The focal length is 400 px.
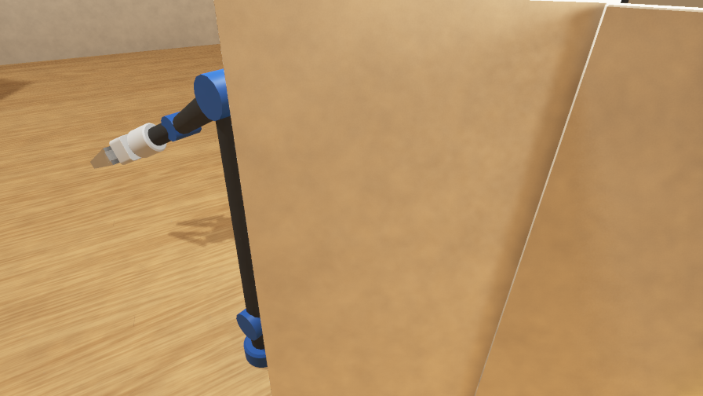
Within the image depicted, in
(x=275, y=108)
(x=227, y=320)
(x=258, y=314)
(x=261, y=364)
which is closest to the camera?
(x=275, y=108)

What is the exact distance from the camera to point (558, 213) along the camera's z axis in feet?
1.088

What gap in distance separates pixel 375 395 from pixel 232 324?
394 millimetres

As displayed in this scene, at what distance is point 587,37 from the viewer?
26.5cm

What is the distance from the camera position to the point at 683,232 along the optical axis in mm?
312

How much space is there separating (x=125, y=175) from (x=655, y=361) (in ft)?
4.428

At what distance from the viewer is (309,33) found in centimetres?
27.4

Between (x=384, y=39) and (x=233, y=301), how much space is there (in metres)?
0.710

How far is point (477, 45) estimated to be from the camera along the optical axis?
27.2cm

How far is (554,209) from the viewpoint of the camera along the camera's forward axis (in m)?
0.331

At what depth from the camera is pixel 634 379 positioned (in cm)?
40.2

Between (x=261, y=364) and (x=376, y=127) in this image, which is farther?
(x=261, y=364)

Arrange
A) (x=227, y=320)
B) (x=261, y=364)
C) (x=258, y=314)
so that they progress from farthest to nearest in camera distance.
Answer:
(x=227, y=320), (x=261, y=364), (x=258, y=314)

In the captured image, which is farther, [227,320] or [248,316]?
[227,320]

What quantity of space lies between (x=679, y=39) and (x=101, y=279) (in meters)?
1.027

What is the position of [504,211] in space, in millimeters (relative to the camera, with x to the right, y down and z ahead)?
(130, 12, 344)

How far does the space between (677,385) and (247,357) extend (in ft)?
1.980

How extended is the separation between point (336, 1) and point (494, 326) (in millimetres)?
347

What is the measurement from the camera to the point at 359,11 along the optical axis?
0.868 ft

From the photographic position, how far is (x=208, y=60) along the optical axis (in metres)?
2.419

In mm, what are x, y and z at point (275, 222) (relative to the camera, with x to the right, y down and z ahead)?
(-69, 22, 364)

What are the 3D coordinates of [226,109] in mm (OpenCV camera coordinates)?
(-140, -99, 450)
